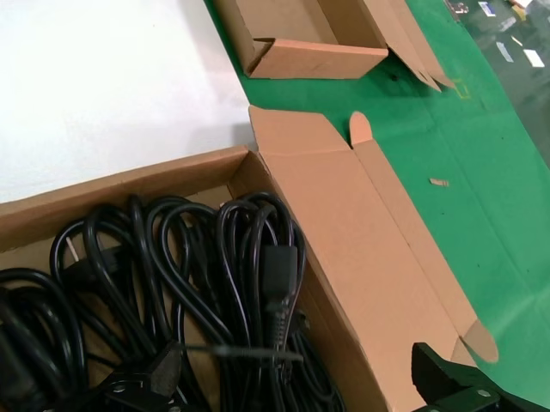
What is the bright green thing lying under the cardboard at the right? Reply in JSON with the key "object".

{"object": "green surface covering"}

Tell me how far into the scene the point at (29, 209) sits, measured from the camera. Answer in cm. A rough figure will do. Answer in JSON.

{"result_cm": 16}

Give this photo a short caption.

Black cables in a cardboard box

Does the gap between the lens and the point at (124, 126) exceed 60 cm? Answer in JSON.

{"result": false}

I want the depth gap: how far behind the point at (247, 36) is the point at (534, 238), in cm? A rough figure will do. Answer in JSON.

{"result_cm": 19}

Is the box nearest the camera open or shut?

The nearest box is open, with its lid folded back to the right.

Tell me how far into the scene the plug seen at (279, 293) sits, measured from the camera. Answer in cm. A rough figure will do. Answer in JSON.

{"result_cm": 20}

